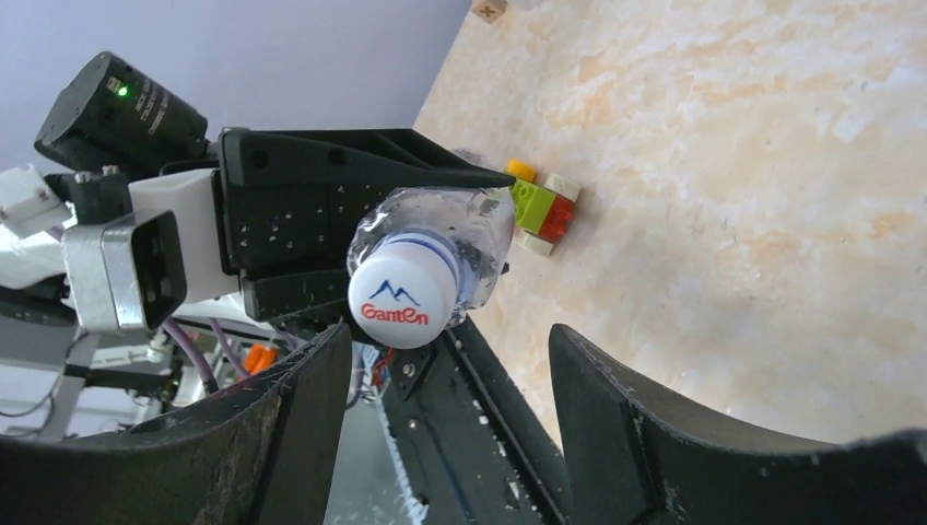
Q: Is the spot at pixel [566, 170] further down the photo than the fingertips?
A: no
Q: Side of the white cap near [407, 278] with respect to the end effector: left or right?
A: left
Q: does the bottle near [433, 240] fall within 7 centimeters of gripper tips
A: yes
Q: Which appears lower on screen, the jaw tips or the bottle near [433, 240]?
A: the jaw tips
